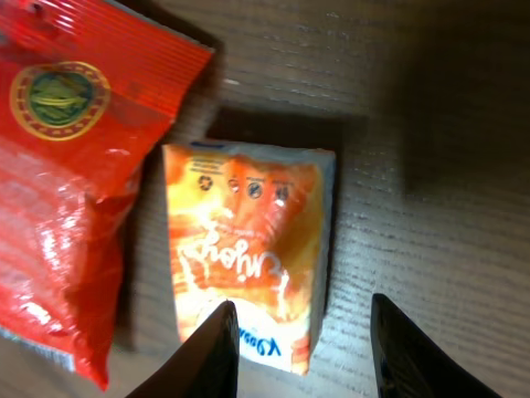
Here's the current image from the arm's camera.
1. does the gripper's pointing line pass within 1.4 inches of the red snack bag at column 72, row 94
no
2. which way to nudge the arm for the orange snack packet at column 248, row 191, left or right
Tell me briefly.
Left, as far as I can tell.
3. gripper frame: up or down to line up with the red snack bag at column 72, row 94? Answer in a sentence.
You'd move up.
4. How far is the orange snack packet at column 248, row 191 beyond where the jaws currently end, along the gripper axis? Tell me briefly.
About 0.9 inches, forward only.
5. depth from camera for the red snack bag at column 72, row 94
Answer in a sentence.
It's roughly 4.4 inches from the lens.
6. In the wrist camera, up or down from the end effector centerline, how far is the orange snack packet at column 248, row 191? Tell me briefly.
Looks like 1.2 inches up.
